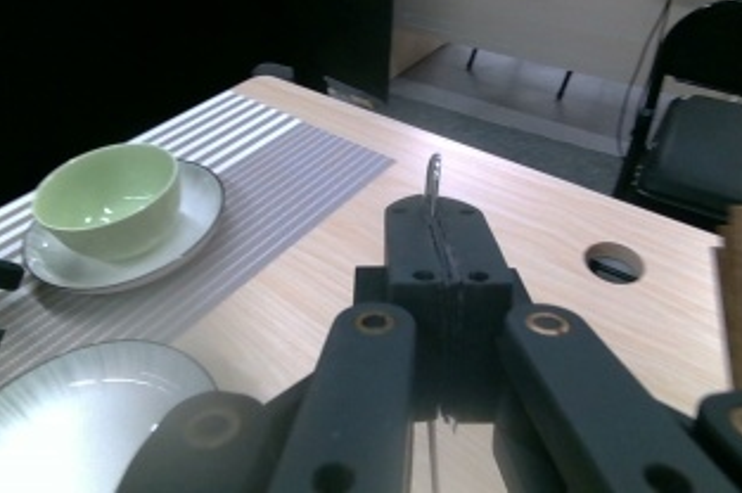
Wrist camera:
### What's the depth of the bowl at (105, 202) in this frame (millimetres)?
Estimated at 497 millimetres.

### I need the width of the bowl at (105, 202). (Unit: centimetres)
About 12.0 centimetres across.

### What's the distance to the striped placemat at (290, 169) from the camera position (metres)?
Close to 0.574 metres.

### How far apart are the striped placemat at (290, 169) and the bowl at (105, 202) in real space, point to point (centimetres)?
roughly 18.7 centimetres

